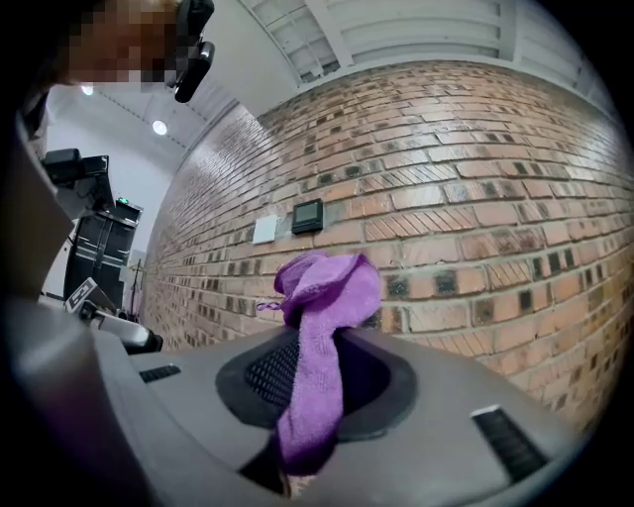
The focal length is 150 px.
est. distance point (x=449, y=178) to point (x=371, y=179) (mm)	186
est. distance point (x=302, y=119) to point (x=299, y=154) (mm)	298
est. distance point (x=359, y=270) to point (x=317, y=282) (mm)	33
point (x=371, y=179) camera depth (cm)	34
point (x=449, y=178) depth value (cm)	25
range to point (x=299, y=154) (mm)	505
